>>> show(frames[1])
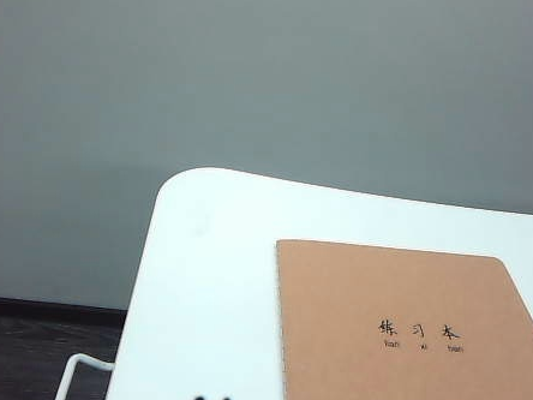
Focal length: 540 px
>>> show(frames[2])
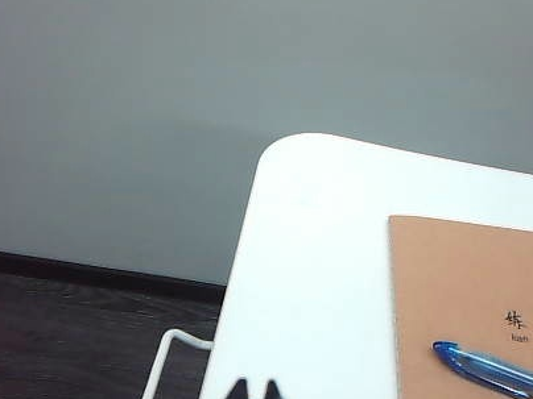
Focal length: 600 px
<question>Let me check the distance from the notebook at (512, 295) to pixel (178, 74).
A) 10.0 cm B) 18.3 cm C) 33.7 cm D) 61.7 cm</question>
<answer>D) 61.7 cm</answer>
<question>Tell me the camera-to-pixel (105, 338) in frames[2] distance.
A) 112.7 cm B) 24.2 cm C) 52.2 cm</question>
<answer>A) 112.7 cm</answer>
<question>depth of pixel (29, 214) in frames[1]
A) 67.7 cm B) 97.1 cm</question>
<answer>B) 97.1 cm</answer>
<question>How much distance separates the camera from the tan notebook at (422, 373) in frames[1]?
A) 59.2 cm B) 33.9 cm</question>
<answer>B) 33.9 cm</answer>
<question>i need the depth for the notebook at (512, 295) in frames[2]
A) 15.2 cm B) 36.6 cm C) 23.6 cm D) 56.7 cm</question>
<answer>B) 36.6 cm</answer>
